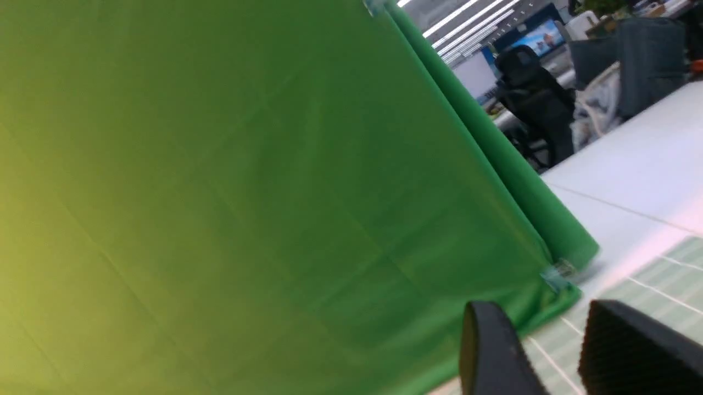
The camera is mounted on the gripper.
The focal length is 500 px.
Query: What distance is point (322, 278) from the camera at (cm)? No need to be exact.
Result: 69 centimeters
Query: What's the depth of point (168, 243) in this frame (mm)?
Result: 687 millimeters
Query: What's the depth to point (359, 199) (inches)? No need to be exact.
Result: 26 inches
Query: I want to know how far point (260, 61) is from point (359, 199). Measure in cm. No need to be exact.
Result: 22 centimeters
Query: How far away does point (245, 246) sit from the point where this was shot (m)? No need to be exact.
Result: 0.68 meters
